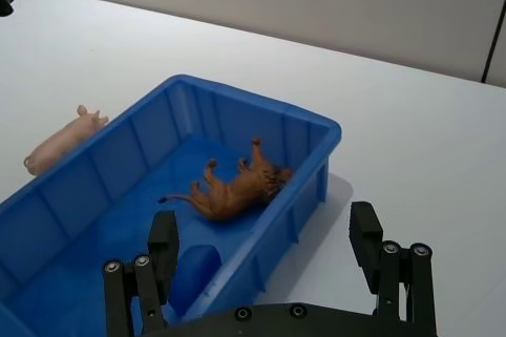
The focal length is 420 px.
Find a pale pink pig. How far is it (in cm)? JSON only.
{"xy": [62, 141], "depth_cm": 38.1}
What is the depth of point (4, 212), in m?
0.287
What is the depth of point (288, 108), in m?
0.347
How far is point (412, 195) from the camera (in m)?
0.353
